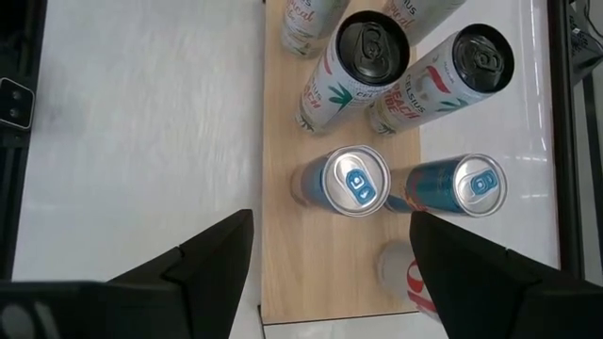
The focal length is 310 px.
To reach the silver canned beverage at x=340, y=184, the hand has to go right.
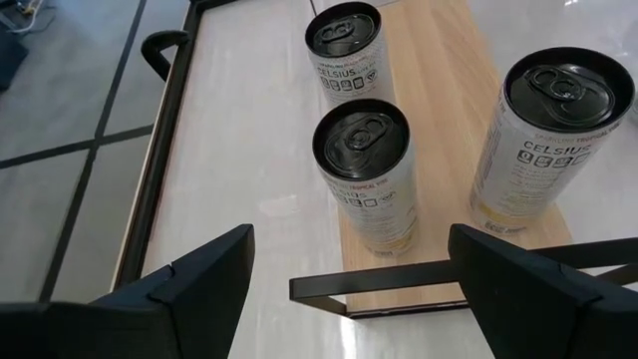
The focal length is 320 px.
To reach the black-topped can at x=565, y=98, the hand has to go right.
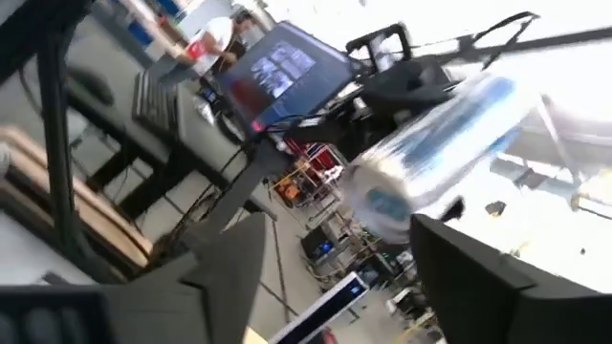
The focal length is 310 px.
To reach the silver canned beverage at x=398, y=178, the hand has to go right.
